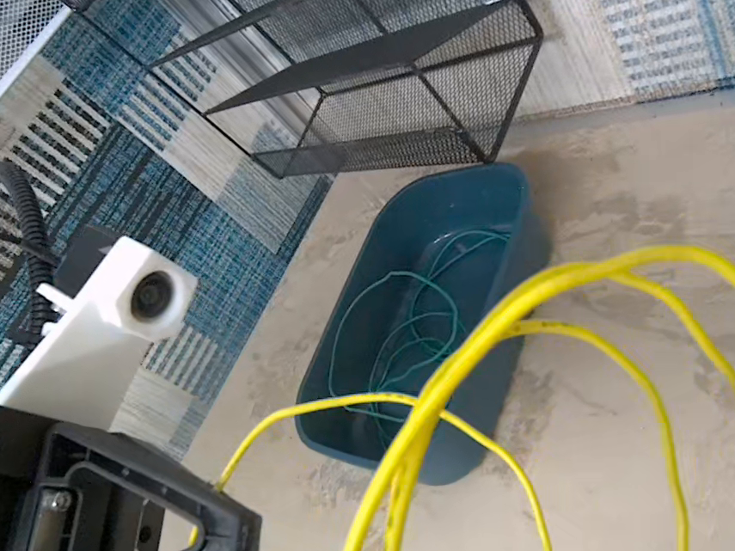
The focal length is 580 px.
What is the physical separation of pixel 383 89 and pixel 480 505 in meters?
0.44

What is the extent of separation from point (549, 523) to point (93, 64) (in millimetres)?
636

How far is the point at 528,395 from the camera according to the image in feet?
1.34

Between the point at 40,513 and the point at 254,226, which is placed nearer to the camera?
the point at 40,513

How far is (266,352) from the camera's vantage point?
2.206ft

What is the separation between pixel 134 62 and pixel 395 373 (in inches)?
18.47

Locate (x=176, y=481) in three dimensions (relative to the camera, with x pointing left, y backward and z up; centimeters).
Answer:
(6.4, -19.4, -6.5)

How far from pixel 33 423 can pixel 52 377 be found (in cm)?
3.1

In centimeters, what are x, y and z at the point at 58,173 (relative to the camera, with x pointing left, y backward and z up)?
(33.6, -64.8, 10.2)

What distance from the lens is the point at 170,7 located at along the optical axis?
0.71 metres

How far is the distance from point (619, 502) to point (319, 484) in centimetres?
25.9

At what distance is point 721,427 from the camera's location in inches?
12.43

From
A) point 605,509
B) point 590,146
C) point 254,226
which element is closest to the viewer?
point 605,509

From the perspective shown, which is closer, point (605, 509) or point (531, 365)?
point (605, 509)

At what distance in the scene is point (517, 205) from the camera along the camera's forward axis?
477mm

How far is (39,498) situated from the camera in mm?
194

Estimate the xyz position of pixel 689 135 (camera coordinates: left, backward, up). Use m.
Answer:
(-0.244, -0.440, 0.098)

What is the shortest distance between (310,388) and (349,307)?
0.07m

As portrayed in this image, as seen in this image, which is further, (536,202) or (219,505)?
(536,202)

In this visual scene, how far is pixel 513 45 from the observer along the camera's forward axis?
504 mm

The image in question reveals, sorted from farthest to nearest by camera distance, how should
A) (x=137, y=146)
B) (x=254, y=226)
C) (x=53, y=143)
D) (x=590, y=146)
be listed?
(x=254, y=226) > (x=137, y=146) > (x=53, y=143) > (x=590, y=146)

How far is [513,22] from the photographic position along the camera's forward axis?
483mm

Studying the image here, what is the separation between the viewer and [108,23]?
2.216 ft
